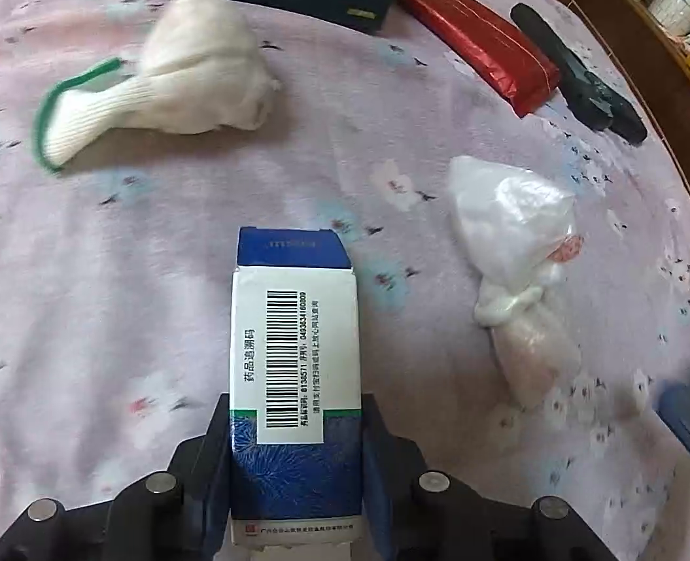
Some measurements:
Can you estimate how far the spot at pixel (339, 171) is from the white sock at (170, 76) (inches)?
3.3 in.
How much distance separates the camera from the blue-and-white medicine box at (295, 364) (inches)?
3.9 in.
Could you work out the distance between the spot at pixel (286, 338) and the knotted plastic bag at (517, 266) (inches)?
3.7 in.
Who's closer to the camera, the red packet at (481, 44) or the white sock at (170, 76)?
The white sock.
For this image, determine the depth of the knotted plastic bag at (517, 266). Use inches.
5.7 in.
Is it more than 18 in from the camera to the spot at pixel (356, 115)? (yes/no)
No.
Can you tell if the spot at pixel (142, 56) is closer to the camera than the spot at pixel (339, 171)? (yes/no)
Yes.
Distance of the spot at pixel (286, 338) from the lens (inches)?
4.0 in.
